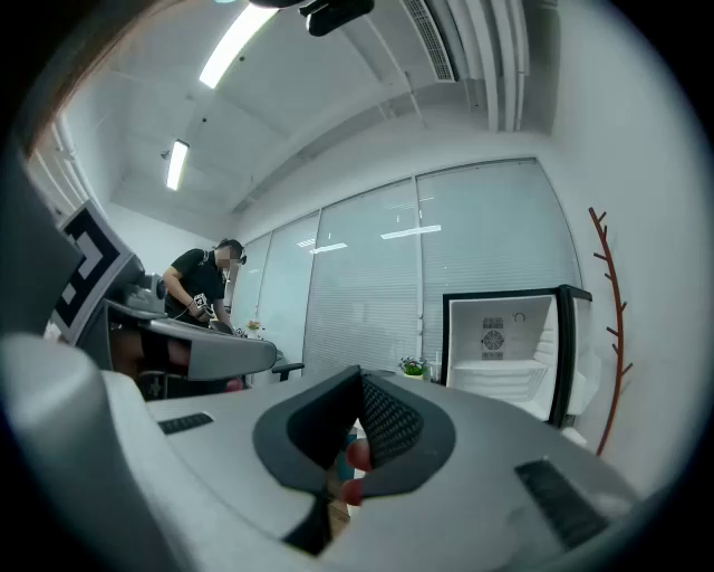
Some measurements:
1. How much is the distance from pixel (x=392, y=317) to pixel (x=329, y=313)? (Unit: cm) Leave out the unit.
57.3
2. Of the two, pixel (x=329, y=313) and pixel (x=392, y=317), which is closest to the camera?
pixel (x=392, y=317)
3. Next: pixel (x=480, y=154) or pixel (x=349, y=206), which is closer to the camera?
pixel (x=480, y=154)
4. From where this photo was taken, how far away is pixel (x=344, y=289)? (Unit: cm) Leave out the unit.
141.7
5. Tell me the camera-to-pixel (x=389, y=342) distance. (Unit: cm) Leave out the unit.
111.4
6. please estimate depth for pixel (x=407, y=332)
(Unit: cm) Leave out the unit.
106.6
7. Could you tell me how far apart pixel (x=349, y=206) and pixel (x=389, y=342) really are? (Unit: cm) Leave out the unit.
133.6
